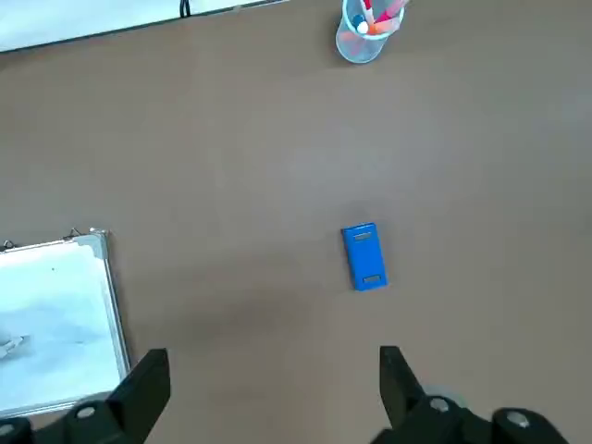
Operator: Camera distance of the blue eraser at (364, 256)?
Robot: 598 millimeters.
Operator: Report the point-to-point distance between the blue eraser at (364, 256) and point (73, 138).
Robot: 539 millimeters.
Operator: For this image, determine the depth of point (5, 176).
Robot: 616 millimeters.
Operator: Find the distance between point (29, 203) and the camera.
Robot: 618 millimeters.
Operator: the depth at point (73, 138)?
Robot: 613 millimeters.
Operator: Depth of point (448, 211) from the viewer?
Robot: 625 millimeters.
